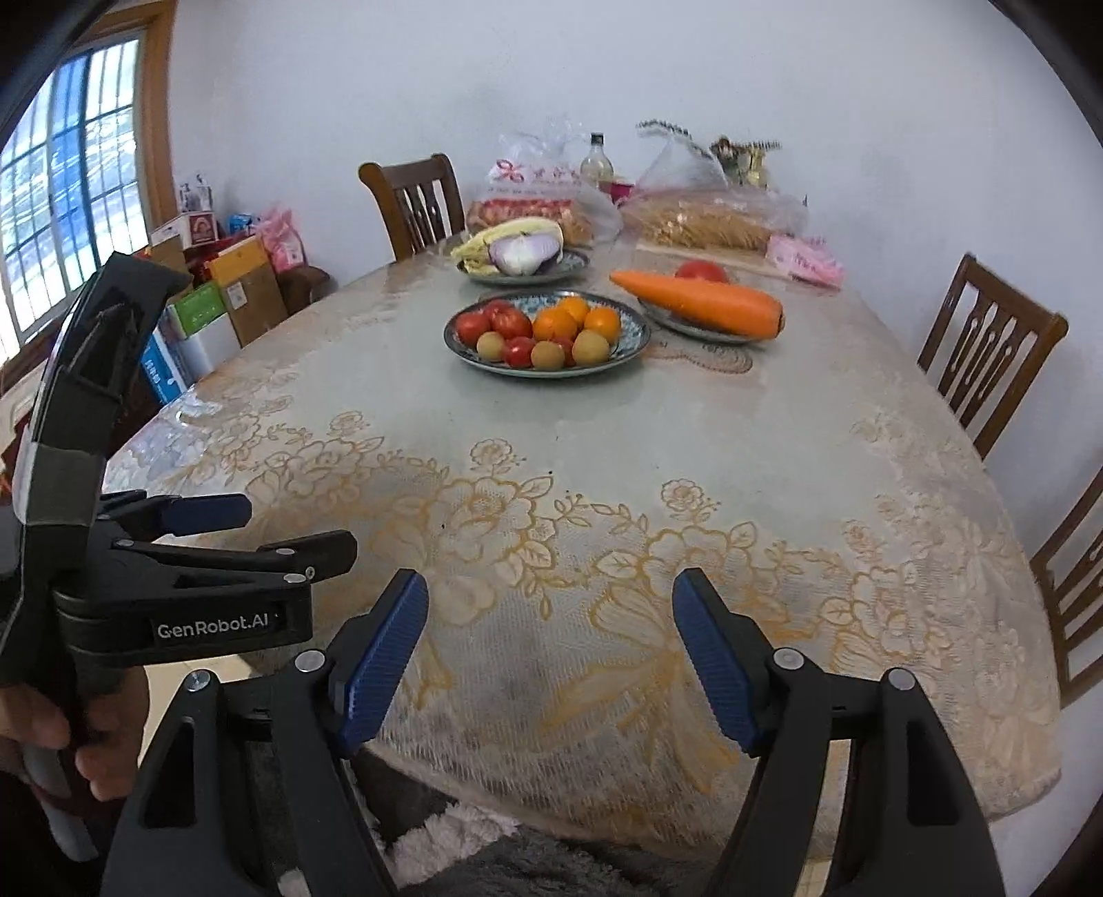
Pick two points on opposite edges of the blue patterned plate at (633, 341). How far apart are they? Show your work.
True size ≈ 17.4 cm
Edge pixels: (444, 340), (650, 329)
Apparent size = √((650 - 444)² + (340 - 329)²) = 206 px
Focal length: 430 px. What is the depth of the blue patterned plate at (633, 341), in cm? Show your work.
Distance from the camera = focal length · true size / apparent size = 430 · 17.4 / 206 = 36.3 cm
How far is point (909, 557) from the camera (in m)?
0.184
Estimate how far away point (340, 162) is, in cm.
119.7
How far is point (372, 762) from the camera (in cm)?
12.0
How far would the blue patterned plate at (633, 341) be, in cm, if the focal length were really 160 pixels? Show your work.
Distance from the camera = focal length · true size / apparent size = 160 · 17.4 / 206 = 13.5 cm
